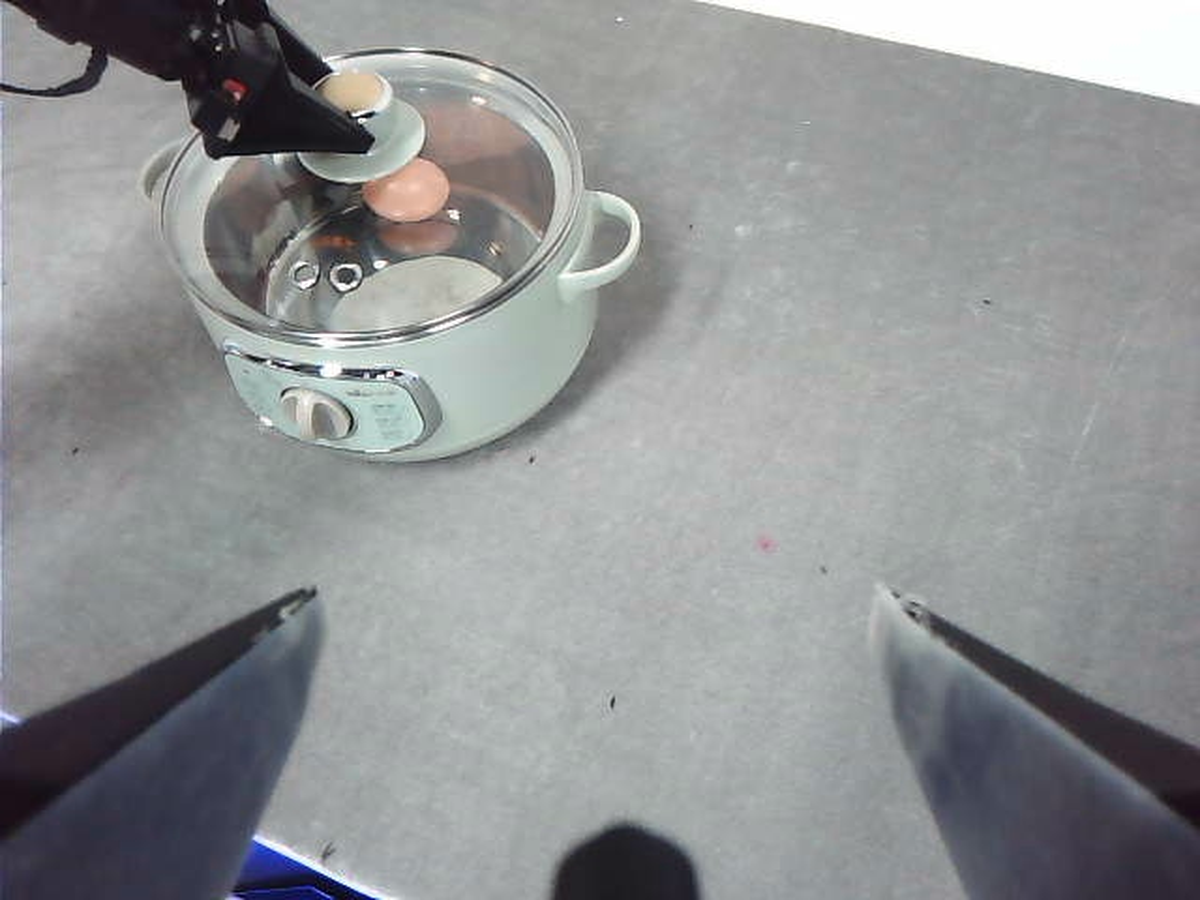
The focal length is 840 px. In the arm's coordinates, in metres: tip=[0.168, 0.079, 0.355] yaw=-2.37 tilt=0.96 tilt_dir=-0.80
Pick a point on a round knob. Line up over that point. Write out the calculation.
Round knob: pixel (323, 420)
Going straight down, the gripper lands at: (605, 889)
Error right in the picture: about -0.158 m
Error up in the picture: about 0.218 m
Picture right, in the arm's axes = (cos(yaw), sin(yaw)) = (cos(-2.37), sin(-2.37)) = (-0.717, -0.697)
Picture up, in the arm's axes = (-sin(yaw), cos(yaw)) = (0.697, -0.717)
Move = error right * picture right + error up * picture up = -0.158 * (-0.717, -0.697) + 0.218 * (0.697, -0.717) = (0.265, -0.046) m
Goal = tip + move = (0.168, 0.079) + (0.265, -0.046) = (0.433, 0.033) m
Distance to move = sqrt(0.265^2 + (-0.046)^2) = 0.269 m
Already lined up (within 0.02 m)? 0.269 >= 0.02, so no
